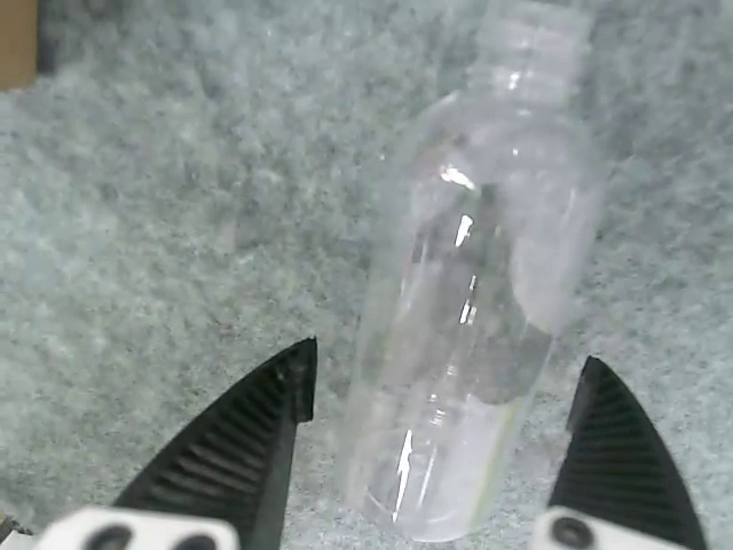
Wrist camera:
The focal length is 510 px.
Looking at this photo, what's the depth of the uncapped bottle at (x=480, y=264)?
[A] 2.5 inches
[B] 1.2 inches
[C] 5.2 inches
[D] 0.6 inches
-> [C]
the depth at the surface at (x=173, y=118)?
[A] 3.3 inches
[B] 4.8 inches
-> [B]
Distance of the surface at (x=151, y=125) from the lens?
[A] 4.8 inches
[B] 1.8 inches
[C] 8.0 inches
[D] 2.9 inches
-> [A]
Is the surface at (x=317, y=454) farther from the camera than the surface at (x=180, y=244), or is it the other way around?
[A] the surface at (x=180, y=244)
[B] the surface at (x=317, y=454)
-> [B]
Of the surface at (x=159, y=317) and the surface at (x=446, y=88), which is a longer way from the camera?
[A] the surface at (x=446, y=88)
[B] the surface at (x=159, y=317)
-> [B]
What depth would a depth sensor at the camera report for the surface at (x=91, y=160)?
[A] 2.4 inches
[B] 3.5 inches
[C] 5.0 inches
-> [C]
